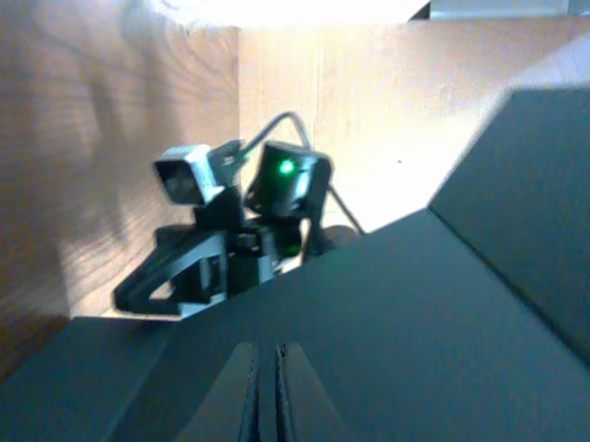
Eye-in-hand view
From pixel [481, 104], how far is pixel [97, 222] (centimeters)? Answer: I'd say 83.0 cm.
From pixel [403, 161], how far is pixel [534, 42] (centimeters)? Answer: I'd say 34.3 cm.
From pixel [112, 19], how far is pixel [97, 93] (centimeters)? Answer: I'd say 7.2 cm.
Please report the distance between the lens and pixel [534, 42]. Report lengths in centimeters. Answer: Around 83.8 cm.
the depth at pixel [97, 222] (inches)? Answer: That's 12.4 in.
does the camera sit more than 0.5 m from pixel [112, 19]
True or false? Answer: False.
